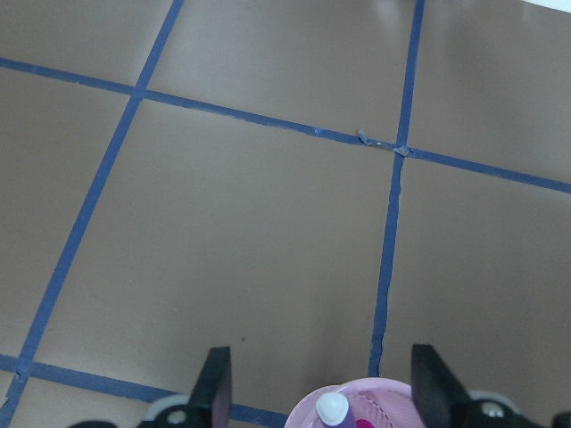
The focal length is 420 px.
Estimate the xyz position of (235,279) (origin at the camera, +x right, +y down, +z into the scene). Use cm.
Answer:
(-4.4, 5.0, 31.4)

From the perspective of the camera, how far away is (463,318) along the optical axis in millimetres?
317

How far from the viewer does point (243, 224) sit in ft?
1.08

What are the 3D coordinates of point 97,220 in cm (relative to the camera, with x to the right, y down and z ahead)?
(-15.1, 0.5, 32.1)

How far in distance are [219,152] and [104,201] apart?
0.323ft

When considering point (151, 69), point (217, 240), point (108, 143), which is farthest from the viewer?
point (151, 69)

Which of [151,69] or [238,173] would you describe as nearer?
[238,173]

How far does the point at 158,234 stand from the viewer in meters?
0.32

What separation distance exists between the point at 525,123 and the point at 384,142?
13.7cm

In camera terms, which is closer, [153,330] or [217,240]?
[153,330]

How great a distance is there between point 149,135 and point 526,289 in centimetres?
33.0

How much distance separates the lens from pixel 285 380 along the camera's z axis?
294 mm

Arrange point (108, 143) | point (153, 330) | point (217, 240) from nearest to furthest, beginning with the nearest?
point (153, 330) < point (217, 240) < point (108, 143)

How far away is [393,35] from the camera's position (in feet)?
1.33

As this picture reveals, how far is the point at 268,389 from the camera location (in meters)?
0.29

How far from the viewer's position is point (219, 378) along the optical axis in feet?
0.40

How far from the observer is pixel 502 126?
380 mm

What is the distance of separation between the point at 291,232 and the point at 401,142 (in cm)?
12.9

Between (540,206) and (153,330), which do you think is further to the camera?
(540,206)

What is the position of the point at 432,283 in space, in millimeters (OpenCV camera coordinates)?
(108, 55, 324)

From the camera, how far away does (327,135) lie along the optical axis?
36.2 centimetres

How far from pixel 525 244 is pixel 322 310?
17.8 cm

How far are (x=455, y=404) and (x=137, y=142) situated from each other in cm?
31.3
